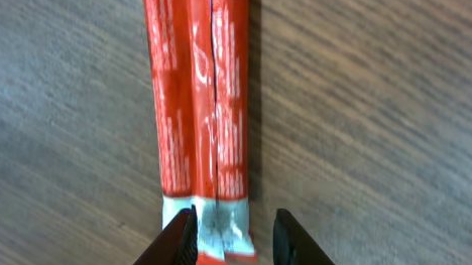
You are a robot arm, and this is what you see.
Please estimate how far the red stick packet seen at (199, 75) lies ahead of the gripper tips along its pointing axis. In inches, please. about 0.6 inches
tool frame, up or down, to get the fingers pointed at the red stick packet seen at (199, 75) up
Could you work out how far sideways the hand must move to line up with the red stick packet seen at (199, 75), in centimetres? 1.0 centimetres left
